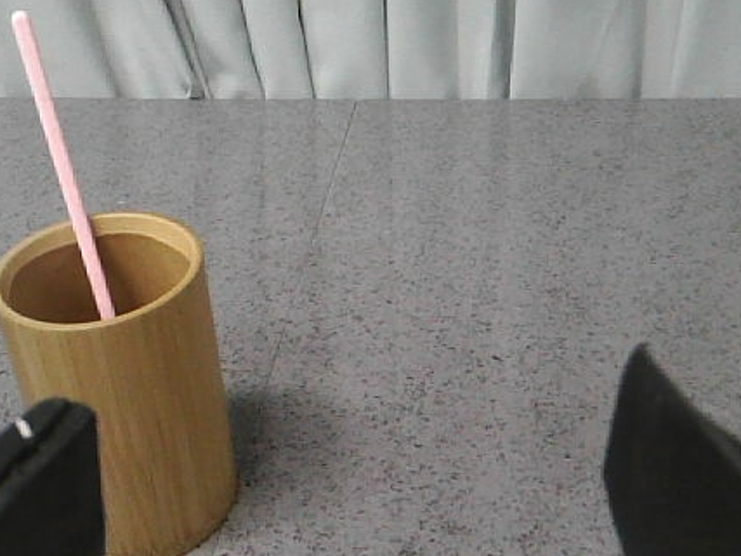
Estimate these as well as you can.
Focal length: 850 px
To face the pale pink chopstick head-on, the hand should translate five inches to the left and one inch up.
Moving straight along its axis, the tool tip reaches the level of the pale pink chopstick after ten inches.
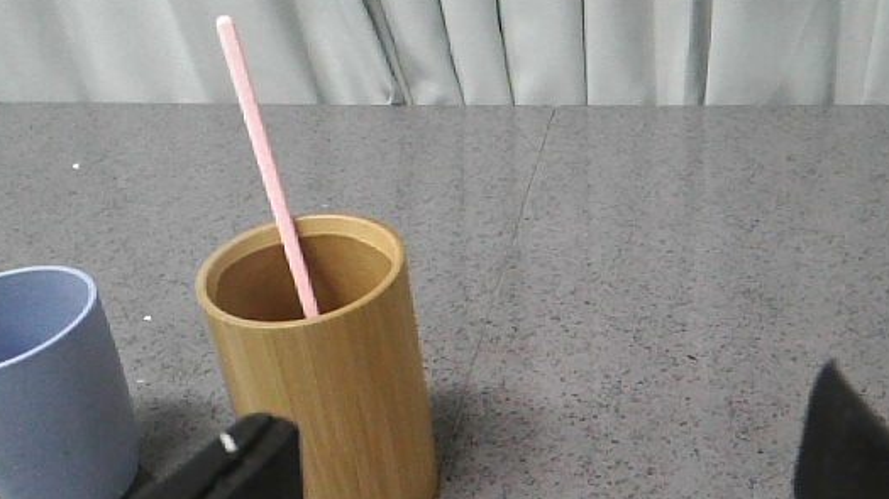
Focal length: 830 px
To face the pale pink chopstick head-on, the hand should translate five inches to the left and one inch up.
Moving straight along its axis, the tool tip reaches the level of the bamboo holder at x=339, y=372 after seven inches.
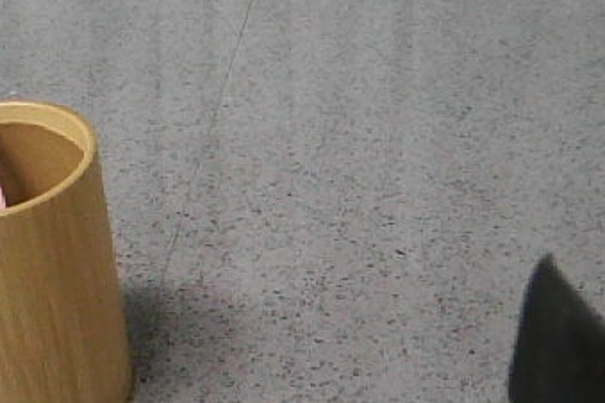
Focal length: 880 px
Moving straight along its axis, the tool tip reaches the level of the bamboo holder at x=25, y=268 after seven inches.
